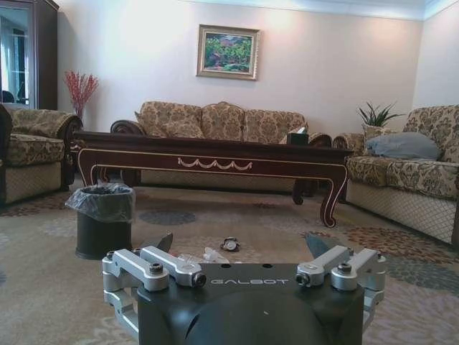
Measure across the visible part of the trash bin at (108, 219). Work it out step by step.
True size ~ 21.4 cm
Opposite edges: (77, 226), (132, 215)
Apparent size = sqrt((132 - 77)**2 + (226 - 215)**2) = 56 px
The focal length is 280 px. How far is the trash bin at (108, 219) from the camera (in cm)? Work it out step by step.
Distance = focal length * true size / apparent size = 280 * 21.4 / 56 = 107.0 cm
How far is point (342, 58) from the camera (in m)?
3.706
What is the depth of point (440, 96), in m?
3.359
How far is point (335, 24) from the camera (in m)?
3.668
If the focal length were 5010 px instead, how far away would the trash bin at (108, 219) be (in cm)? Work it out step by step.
Distance = focal length * true size / apparent size = 5010 * 21.4 / 56 = 1914.5 cm
